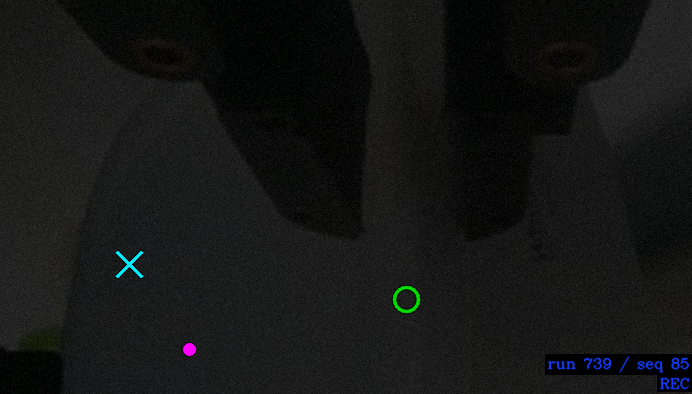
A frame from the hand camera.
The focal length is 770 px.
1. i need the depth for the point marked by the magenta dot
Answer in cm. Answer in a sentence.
Relative to the camera, the point marked by the magenta dot sits at a depth of 17.3 cm.
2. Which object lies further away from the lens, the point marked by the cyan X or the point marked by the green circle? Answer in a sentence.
Comparing the point marked by the cyan X with the point marked by the green circle, the object at greater depth is the point marked by the cyan X.
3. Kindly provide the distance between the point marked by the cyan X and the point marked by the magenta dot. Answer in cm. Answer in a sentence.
The vector from the point marked by the cyan X to the point marked by the magenta dot has a length of 3.6 cm.
